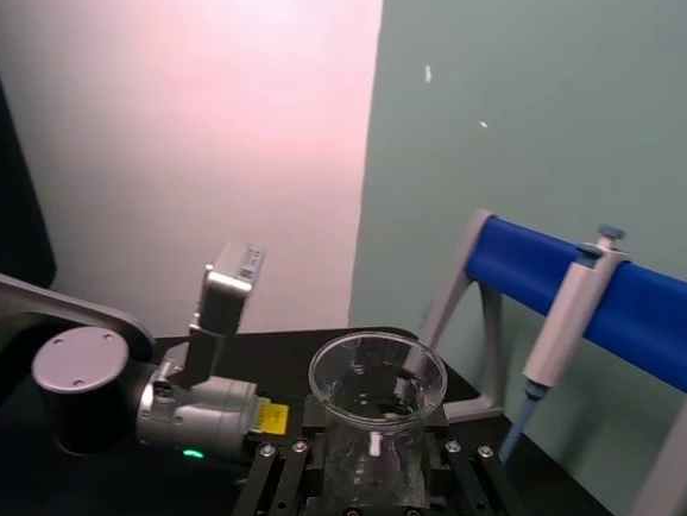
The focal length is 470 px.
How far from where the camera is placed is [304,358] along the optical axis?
0.699m

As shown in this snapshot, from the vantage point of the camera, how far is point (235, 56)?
91.4 cm

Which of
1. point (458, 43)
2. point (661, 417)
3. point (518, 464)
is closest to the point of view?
point (661, 417)

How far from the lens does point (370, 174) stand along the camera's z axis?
1030 mm

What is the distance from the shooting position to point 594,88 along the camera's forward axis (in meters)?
0.491

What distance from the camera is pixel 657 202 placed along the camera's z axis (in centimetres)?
42.7

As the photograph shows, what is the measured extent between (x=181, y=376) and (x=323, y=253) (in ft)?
2.638

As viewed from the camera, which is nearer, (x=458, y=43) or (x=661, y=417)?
(x=661, y=417)

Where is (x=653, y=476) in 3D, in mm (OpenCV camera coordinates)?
(204, 144, 300)

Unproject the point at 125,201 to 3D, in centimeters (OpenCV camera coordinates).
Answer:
(-44.2, -11.5, 95.3)

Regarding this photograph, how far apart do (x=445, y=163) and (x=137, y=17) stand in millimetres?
617

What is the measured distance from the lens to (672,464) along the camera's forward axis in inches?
11.51

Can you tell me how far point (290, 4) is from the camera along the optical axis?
35.70 inches

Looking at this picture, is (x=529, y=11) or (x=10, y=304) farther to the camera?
(x=529, y=11)

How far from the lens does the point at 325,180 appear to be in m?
1.038

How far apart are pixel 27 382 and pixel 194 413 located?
384mm

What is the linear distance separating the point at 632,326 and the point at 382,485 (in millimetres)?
282

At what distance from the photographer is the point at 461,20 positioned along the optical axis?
0.712 m

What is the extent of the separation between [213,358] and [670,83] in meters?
0.453

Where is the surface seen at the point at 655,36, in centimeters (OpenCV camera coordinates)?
(29.2, -20.7, 43.0)

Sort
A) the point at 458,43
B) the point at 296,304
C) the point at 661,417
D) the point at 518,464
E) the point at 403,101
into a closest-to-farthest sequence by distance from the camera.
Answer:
the point at 661,417 < the point at 518,464 < the point at 458,43 < the point at 403,101 < the point at 296,304

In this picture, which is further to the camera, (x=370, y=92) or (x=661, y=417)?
(x=370, y=92)

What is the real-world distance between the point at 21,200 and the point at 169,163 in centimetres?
26.4
